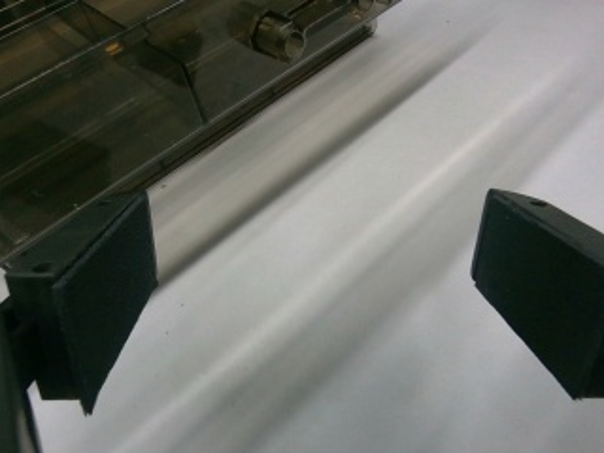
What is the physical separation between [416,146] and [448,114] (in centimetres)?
2.7

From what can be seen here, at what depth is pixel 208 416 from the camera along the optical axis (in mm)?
125

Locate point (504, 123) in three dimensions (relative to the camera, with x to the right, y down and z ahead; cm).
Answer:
(9.1, -4.6, 18.6)

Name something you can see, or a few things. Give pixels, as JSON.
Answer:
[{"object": "box", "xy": [76, 114]}]

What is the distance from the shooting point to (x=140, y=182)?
0.194 m

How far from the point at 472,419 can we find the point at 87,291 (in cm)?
10.3

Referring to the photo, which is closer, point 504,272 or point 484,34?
point 504,272

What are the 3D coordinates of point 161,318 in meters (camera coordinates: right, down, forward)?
(-0.053, 0.034, 0.151)

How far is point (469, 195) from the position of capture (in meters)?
0.164

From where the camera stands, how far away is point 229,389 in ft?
0.426

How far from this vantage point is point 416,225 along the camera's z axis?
15.8 centimetres

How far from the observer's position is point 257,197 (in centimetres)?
18.3

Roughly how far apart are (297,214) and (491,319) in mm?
82

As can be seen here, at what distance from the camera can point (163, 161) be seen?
0.645ft

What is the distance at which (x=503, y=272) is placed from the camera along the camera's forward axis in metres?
0.092

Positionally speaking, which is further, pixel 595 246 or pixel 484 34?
pixel 484 34

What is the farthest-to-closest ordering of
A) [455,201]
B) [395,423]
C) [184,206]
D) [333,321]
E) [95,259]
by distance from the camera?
[184,206] → [455,201] → [333,321] → [395,423] → [95,259]

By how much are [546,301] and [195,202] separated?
14.7 cm
